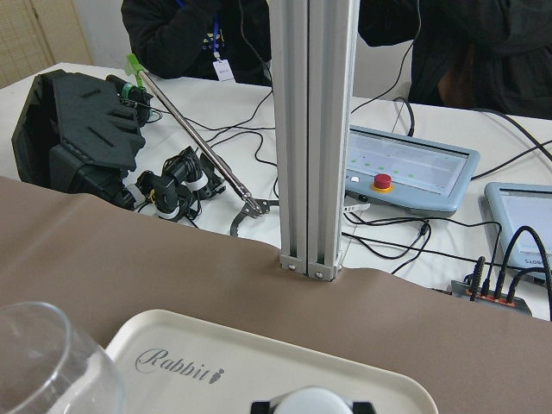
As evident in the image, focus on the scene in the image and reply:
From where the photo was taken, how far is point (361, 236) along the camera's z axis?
66.0 centimetres

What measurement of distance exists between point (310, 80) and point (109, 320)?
1.066 ft

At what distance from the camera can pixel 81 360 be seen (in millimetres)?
189

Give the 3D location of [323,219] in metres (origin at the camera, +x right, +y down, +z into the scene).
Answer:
(0.047, 0.014, 0.407)

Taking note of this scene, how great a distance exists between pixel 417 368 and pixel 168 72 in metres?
1.153

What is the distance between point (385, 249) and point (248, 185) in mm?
305

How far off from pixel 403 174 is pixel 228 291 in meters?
0.434

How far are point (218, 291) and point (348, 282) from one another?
14.7 cm

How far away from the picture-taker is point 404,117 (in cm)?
98.1

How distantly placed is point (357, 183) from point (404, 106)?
1.388 feet

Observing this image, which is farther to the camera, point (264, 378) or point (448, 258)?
point (448, 258)

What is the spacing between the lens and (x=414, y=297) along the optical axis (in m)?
0.429

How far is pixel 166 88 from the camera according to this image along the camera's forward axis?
1215 millimetres

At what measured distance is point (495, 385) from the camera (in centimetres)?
35.4

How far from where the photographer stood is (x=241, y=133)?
973 mm

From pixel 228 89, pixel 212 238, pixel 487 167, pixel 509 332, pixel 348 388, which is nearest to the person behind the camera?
pixel 348 388

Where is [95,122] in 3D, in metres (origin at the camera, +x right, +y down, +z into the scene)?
(-0.333, -0.152, 0.732)

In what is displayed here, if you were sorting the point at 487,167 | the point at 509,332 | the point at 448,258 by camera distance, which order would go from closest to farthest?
the point at 509,332
the point at 448,258
the point at 487,167

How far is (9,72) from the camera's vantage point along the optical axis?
1872 mm

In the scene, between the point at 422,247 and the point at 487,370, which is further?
the point at 422,247

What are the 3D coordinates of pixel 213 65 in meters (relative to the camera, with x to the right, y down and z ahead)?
(-0.214, -0.473, 1.341)

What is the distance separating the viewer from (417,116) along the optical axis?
97.7 centimetres

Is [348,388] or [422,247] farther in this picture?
[422,247]
